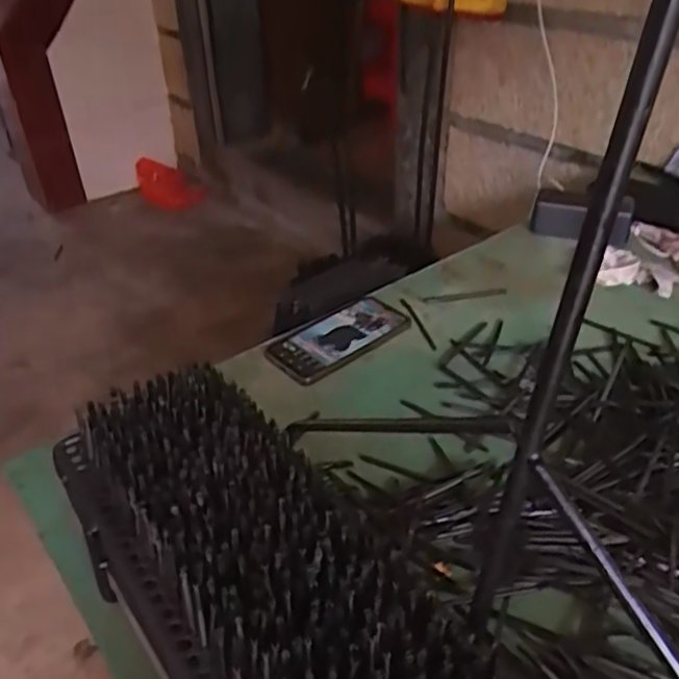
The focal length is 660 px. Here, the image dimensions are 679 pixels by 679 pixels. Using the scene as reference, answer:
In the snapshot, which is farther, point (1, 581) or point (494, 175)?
point (494, 175)

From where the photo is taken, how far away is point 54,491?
59.8 centimetres

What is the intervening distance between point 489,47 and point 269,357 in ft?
3.071

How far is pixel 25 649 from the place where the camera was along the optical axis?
112.6 cm

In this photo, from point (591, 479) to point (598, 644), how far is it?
14.4cm

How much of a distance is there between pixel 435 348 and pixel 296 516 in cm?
38.1

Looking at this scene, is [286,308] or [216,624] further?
[286,308]

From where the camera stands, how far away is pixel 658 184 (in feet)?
3.401

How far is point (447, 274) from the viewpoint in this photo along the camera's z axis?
858 mm

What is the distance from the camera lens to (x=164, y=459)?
44.3 cm

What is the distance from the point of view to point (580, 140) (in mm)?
1254

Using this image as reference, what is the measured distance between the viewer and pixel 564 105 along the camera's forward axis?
127.4 cm

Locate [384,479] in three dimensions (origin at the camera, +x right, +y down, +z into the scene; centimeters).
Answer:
(4.0, 12.4, 58.7)

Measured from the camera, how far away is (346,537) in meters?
0.389

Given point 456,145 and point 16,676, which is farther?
point 456,145

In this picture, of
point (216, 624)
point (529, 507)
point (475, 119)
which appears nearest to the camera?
point (216, 624)

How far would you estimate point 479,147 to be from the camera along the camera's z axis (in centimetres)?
149.8

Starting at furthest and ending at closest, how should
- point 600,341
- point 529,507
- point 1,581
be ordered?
point 1,581, point 600,341, point 529,507

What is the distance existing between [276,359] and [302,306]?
4.26 inches

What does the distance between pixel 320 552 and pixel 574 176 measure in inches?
43.59

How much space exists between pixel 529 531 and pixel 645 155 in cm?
86.1

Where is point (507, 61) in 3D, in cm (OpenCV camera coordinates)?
(34.3, -56.6, 134.8)

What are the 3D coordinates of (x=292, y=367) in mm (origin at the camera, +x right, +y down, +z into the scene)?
(-51, 30, 711)
